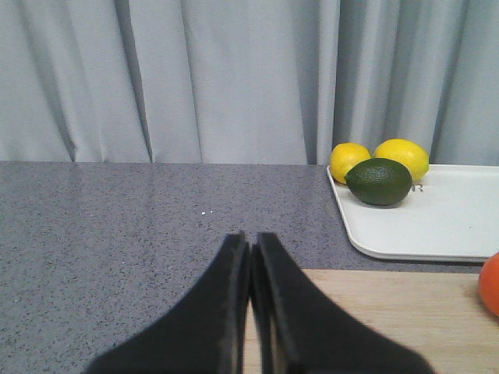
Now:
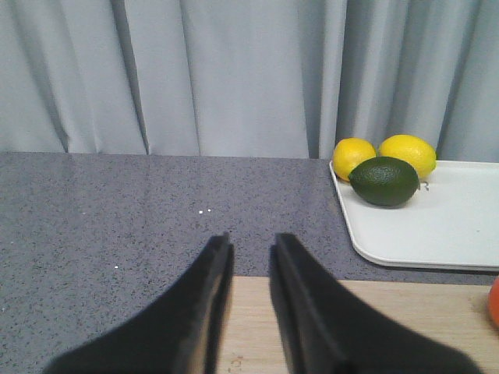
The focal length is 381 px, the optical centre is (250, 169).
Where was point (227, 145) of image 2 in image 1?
[228, 152]
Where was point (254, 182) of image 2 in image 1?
[254, 186]
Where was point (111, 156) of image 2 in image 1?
[116, 164]
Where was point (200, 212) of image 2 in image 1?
[203, 213]
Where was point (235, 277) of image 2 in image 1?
hidden
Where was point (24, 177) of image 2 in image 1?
[33, 183]
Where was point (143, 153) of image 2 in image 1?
[147, 161]
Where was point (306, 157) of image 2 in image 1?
[304, 163]
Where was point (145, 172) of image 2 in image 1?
[149, 178]
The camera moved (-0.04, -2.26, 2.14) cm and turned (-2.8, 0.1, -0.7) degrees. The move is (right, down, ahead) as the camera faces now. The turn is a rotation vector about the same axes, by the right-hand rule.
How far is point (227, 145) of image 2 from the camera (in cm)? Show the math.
Match in image 1: (228, 152)
Lens distortion: small
With the camera's turn undone = (228, 152) rotated by (2.8, -0.1, 0.7) degrees = (228, 133)
Shift in y = 133 − 145 = -12 px
Pixels from centre = 133 − 169 = -36 px
Depth = (focal length × move down − pixels from centre × move ahead) / shift = (381 × (-2.26) − (-36) × 2.14) / (-12) = (-861.06 − (-77.04)) / (-12) = -784.02 / (-12) = 65.3 cm
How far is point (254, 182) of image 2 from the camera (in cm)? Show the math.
Match in image 1: (254, 186)
Lens distortion: small
With the camera's turn undone = (254, 186) rotated by (2.8, -0.1, 0.7) degrees = (253, 167)
Shift in y = 167 − 182 = -15 px
Pixels from centre = 167 − 169 = -2 px
Depth = (focal length × move down − pixels from centre × move ahead) / shift = (381 × (-2.26) − (-2) × 2.14) / (-15) = (-861.06 − (-4.28)) / (-15) = -856.78 / (-15) = 57.1 cm
